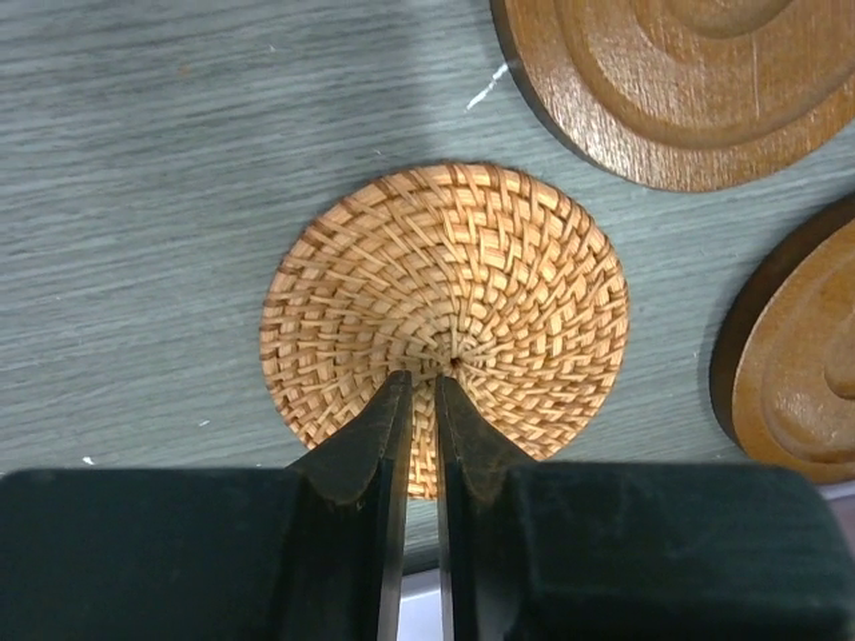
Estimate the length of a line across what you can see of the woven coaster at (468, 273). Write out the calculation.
Physical size ≈ 10.4 cm
Edges: (269, 387), (618, 263)
Size in the image = √((618 − 269)² + (387 − 263)²) = 370 px
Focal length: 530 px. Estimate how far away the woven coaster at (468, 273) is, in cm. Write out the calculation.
Depth = focal length × physical size ÷ size in the image = 530 × 10.4 ÷ 370 = 14.9 cm
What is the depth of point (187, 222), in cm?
12.9
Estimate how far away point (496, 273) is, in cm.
14.2
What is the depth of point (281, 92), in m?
0.120
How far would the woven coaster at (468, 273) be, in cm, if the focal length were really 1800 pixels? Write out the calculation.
Depth = focal length × physical size ÷ size in the image = 1800 × 10.4 ÷ 370 = 50.6 cm
